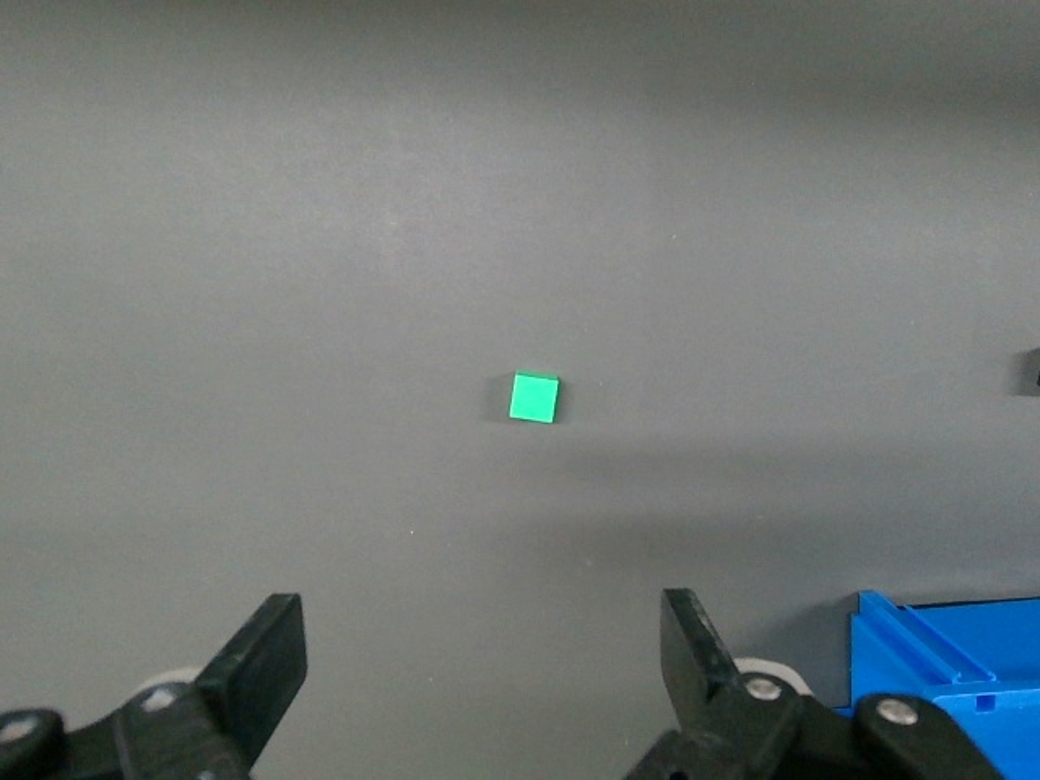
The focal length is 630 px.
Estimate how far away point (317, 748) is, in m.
0.591
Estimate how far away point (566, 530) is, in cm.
56.0
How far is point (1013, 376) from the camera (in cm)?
54.1
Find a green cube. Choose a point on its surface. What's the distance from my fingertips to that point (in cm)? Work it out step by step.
Where the fingertips would meet: pixel (485, 635), depth ≈ 16.4 cm
Green cube: pixel (537, 390), depth ≈ 52.2 cm
Ahead = object depth - fingertip depth = 52.2 - 16.4 = 35.8 cm
Right of the fingertips ≈ 2.0 cm
Down from the fingertips ≈ -6.7 cm
Straight-line distance = √(ahead² + right² + down²) = √(35.8² + 2.0² + (-6.7)²) = 36.5 cm
